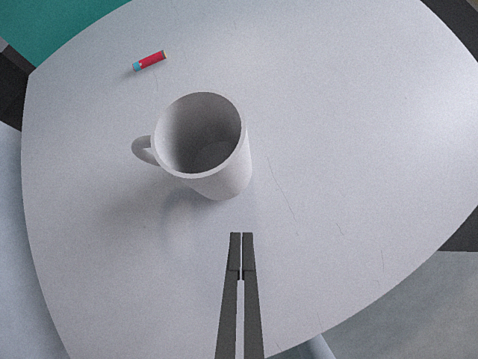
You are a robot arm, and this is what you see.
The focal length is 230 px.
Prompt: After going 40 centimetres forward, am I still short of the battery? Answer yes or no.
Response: no

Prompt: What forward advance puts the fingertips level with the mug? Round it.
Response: 11 centimetres

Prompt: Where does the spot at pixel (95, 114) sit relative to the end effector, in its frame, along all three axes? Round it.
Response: 21 centimetres to the left, 5 centimetres up, 18 centimetres forward

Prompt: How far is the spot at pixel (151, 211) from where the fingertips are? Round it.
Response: 13 centimetres

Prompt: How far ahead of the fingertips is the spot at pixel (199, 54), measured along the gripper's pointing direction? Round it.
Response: 22 centimetres

